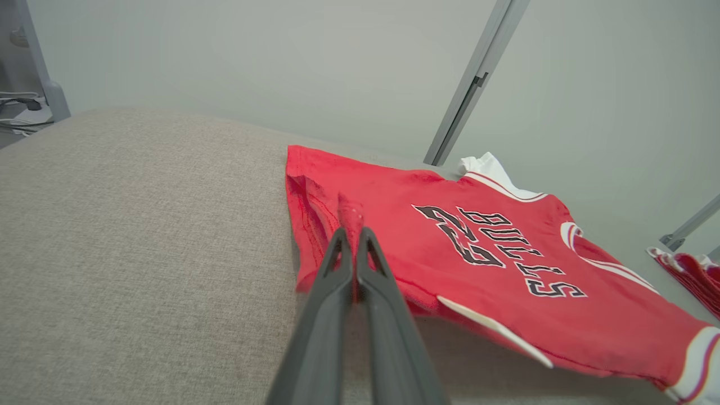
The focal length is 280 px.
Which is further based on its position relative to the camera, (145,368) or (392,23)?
(392,23)

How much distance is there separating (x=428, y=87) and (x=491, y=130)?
222 millimetres

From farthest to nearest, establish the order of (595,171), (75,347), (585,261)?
(595,171)
(585,261)
(75,347)

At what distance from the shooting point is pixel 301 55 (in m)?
0.614

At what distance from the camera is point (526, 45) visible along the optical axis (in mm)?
627

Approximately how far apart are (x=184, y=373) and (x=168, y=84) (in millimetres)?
718

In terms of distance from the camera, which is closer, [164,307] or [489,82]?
[164,307]

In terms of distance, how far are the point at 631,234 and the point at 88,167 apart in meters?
0.848

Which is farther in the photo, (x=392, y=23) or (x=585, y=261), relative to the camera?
(x=392, y=23)

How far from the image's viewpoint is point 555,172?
2.754 ft

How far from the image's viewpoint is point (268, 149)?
0.368m

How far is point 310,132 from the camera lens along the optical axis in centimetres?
72.2

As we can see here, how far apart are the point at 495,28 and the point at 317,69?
1.349 ft

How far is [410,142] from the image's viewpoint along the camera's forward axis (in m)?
0.760

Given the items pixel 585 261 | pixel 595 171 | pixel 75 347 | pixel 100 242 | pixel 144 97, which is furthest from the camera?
pixel 595 171

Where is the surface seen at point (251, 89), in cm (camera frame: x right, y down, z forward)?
(-26.8, -30.0, 65.2)

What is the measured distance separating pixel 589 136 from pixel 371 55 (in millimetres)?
666

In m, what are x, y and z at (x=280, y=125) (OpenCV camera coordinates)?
(-0.211, -0.229, 0.707)

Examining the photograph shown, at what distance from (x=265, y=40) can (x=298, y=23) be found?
3.26 inches

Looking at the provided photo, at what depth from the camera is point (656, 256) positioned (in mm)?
456

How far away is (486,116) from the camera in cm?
72.8

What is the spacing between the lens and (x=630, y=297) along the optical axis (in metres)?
0.270

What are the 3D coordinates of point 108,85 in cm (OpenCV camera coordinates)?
(-61.4, -31.1, 62.6)
